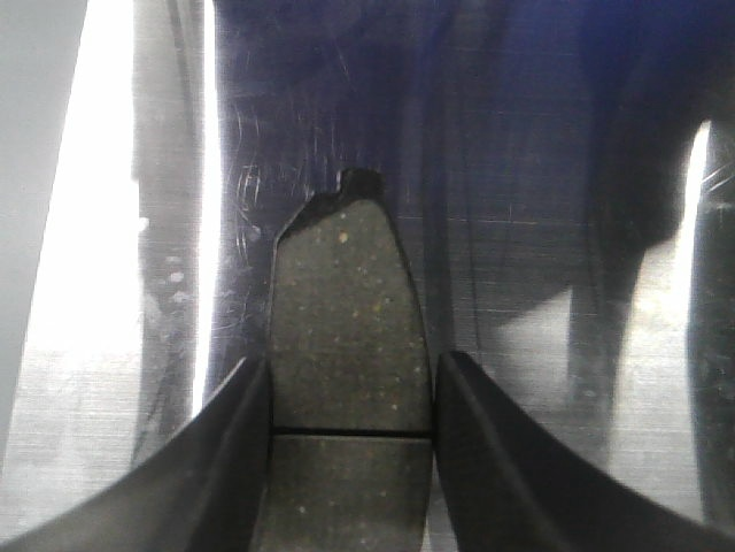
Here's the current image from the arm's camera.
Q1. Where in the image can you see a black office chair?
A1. I don't see any black office chair in this image.

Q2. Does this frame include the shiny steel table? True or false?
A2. True.

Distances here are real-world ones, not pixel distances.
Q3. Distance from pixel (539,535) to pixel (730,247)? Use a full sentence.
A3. The Euclidean distance from pixel (730,247) to pixel (539,535) measures 0.270 meters.

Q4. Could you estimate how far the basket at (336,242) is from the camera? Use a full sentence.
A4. I can't spot any basket.

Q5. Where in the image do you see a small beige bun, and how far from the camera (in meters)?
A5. I'd need a view that shows the small beige bun, and this one doesn't.

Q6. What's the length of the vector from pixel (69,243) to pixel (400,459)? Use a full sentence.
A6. Going straight from pixel (69,243) to pixel (400,459) covers 0.205 meters.

